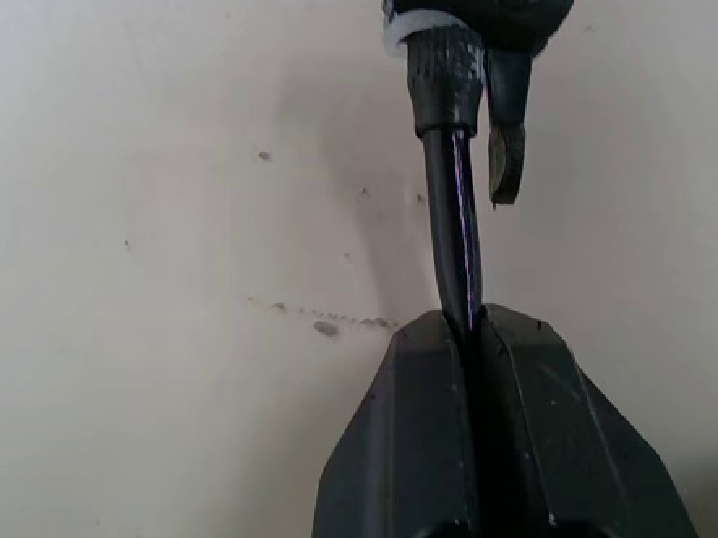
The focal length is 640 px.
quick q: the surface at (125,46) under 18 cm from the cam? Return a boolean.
True
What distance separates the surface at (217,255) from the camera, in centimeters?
11.3 cm.
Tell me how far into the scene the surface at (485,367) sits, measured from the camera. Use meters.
0.082 m.
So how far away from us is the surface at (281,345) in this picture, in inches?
4.1 in.
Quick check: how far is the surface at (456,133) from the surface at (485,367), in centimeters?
3.6 cm.
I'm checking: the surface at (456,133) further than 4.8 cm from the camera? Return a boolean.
True
